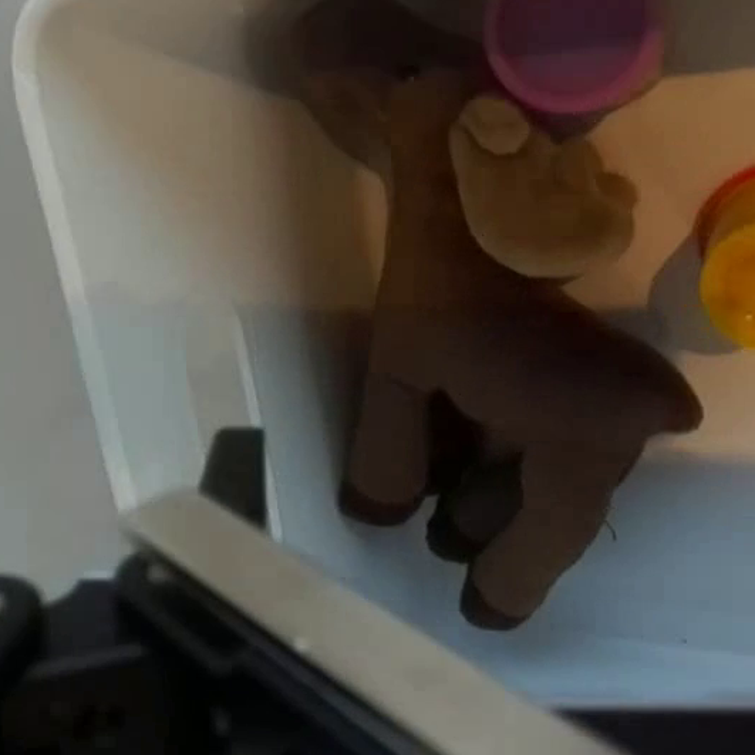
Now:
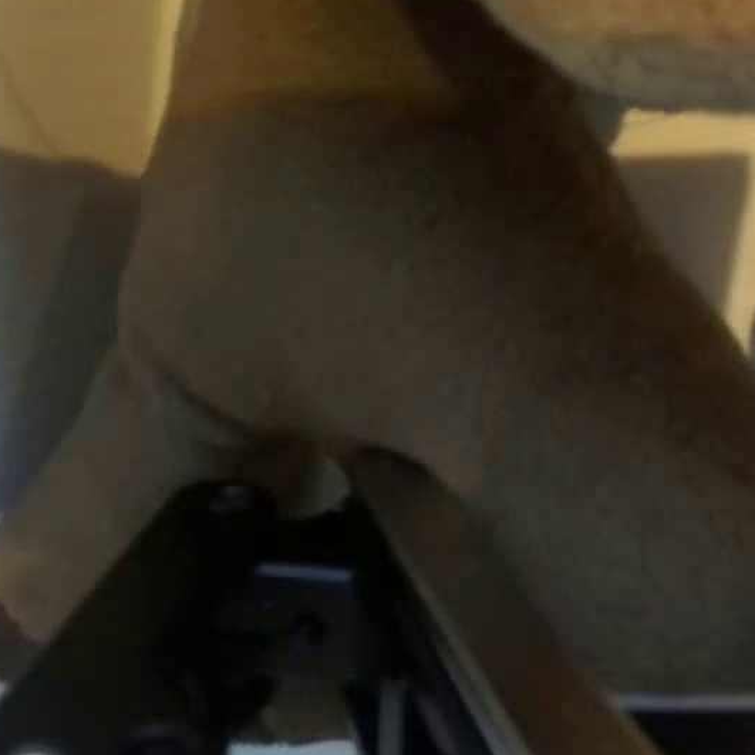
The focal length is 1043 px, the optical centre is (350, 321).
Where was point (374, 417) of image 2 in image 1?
[461, 357]
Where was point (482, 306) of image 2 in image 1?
[486, 310]
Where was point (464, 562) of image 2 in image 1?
on the gripper
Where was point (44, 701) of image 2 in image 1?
on the gripper
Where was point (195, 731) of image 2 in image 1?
on the gripper
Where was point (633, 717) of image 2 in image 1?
on the gripper
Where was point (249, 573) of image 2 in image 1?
on the gripper
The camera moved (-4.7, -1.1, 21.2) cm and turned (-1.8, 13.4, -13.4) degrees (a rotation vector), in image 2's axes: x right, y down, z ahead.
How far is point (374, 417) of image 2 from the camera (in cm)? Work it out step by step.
In image 1: (461, 357)
Lens distortion: small
Corrected for the turn = (461, 357) rotated by (1.8, -13.4, 13.4) degrees = (211, 321)
Parallax in x = 211 − 374 = -163 px
Pixels from centre = 211 − 350 = -139 px
Depth = (focal length × move right − pixels from centre × move ahead) ÷ parallax = (1043 × (-4.7) − (-139) × 21.2) ÷ (-163) = (-4902.1 − (-2946.8)) ÷ (-163) = -1955.3 ÷ (-163) = 12.0 cm
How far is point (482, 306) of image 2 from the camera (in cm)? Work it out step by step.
In image 1: (486, 310)
Lens distortion: small
Corrected for the turn = (486, 310) rotated by (1.8, -13.4, 13.4) degrees = (246, 281)
Parallax in x = 246 − 482 = -236 px
Pixels from centre = 246 − 350 = -104 px
Depth = (focal length × move right − pixels from centre × move ahead) ÷ parallax = (1043 × (-4.7) − (-104) × 21.2) ÷ (-236) = (-4902.1 − (-2204.8)) ÷ (-236) = -2697.3 ÷ (-236) = 11.4 cm
